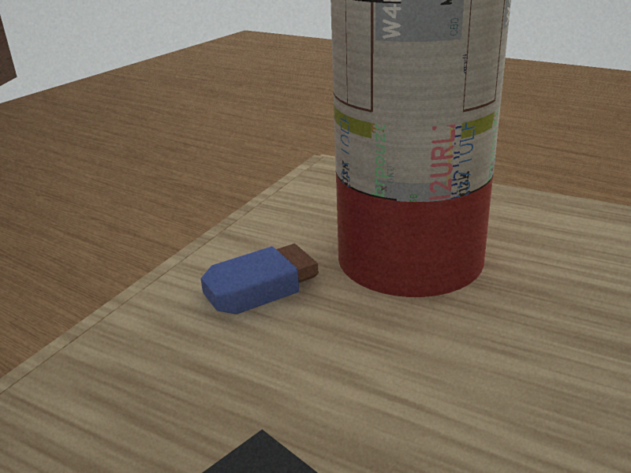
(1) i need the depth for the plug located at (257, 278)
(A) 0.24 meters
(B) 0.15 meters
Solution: (A) 0.24 meters
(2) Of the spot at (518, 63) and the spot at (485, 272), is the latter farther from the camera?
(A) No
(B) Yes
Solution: (A) No
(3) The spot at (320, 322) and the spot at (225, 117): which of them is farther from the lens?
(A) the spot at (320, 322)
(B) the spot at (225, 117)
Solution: (B) the spot at (225, 117)
